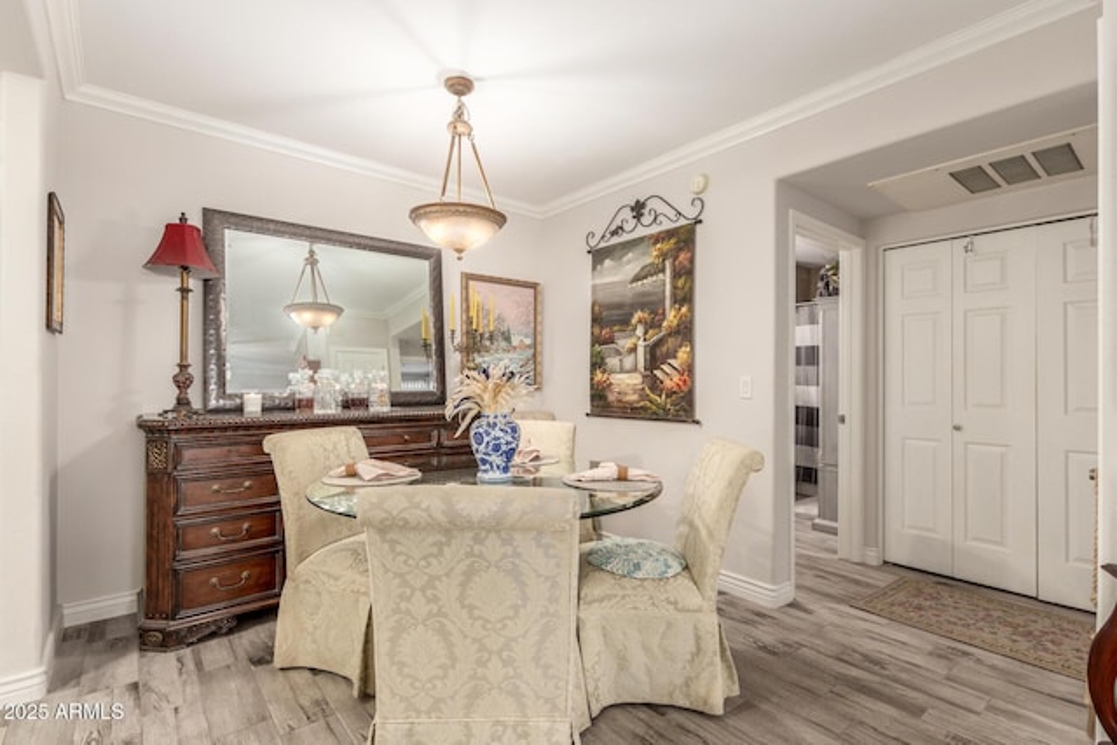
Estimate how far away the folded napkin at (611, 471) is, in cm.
230.2
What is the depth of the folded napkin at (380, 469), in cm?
225.8
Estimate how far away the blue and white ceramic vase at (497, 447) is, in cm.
227.0
